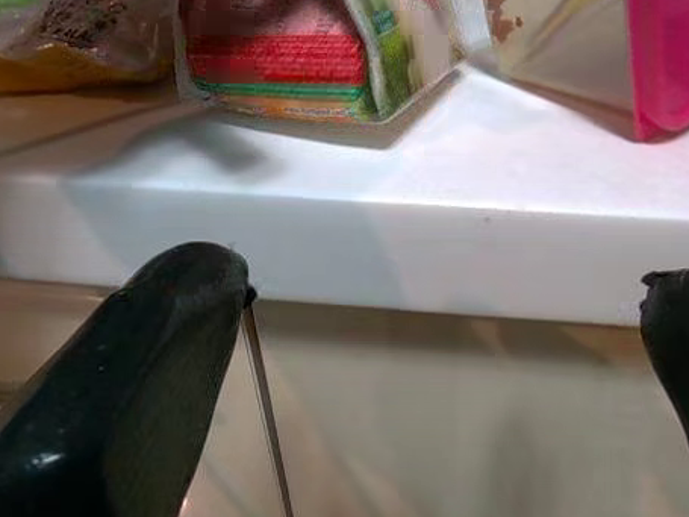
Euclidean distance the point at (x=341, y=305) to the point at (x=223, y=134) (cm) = 6.1
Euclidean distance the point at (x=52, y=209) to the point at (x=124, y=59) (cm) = 5.6
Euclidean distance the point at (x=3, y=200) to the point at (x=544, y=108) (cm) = 15.4
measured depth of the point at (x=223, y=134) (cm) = 17.6
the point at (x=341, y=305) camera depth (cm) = 18.7
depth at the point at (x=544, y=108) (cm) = 18.0
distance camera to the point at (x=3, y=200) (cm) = 17.1
